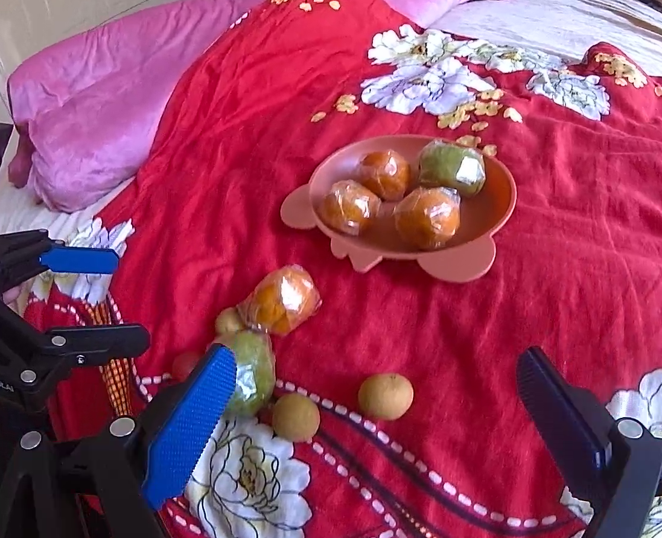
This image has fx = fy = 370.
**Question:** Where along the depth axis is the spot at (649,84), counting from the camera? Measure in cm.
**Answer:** 29.2 centimetres

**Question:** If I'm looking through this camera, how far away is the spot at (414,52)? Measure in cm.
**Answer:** 48.2 centimetres

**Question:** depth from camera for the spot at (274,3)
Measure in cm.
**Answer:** 42.7 centimetres

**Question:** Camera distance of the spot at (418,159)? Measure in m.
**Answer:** 0.288 metres

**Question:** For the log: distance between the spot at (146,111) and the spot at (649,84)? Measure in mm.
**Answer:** 644 millimetres

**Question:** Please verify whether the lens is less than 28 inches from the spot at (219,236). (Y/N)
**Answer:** Y

